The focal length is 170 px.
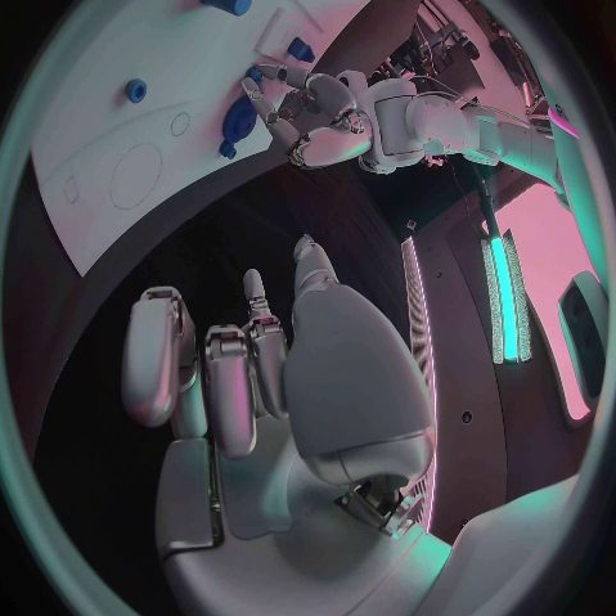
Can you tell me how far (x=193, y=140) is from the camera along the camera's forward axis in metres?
0.142

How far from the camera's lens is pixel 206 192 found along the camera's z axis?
10.00 inches

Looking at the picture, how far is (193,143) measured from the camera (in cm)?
14.5

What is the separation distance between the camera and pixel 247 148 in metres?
0.264

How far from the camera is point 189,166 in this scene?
168 millimetres

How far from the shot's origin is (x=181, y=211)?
0.736ft

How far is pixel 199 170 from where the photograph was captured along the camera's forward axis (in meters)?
0.193

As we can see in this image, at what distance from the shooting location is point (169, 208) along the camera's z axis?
190mm

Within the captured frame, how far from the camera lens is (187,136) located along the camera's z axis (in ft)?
0.422
